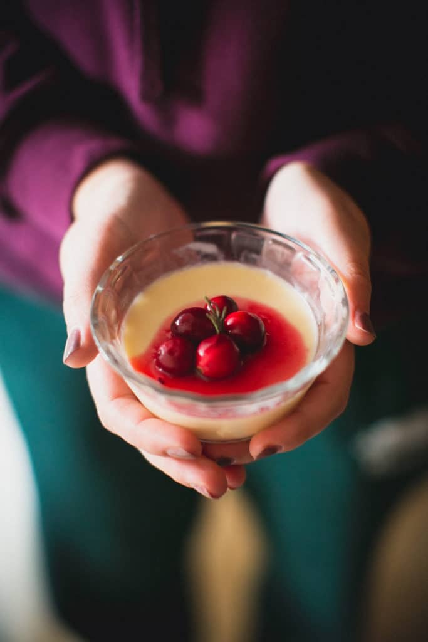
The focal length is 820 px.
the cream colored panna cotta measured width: 82 millimeters
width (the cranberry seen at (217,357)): 17 millimeters
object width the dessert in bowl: 103 millimeters
